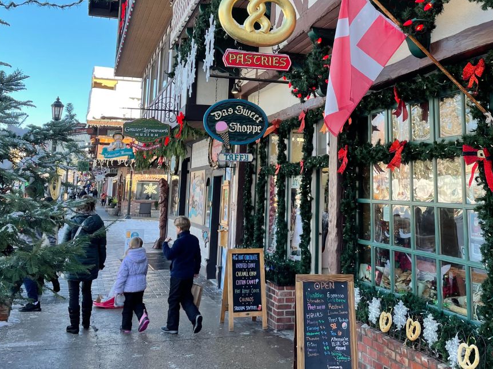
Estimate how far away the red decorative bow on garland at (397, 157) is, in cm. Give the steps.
Edges: (399, 140), (391, 170)
Real size ≈ 31.5 cm
Apparent size = √((399 - 391)² + (170 - 140)²) = 31 px
Focal length ≈ 410 px
Distance = focal length · real size / apparent size = 410 · 31.5 / 31 = 416.6 cm
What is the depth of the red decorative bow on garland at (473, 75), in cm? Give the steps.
Edges: (481, 58), (467, 88)
Real size ≈ 28.0 cm
Apparent size = √((481 - 467)² + (88 - 58)²) = 33 px
Distance = focal length · real size / apparent size = 410 · 28.0 / 33 = 347.9 cm
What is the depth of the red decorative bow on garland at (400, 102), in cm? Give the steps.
Edges: (394, 86), (403, 121)
Real size ≈ 38.2 cm
Apparent size = √((403 - 394)² + (121 - 86)²) = 36 px
Distance = focal length · real size / apparent size = 410 · 38.2 / 36 = 435.1 cm
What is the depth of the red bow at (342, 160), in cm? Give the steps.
Edges: (343, 147), (342, 173)
Real size ≈ 32.4 cm
Apparent size = √((343 - 342)² + (173 - 147)²) = 26 px
Distance = focal length · real size / apparent size = 410 · 32.4 / 26 = 510.9 cm
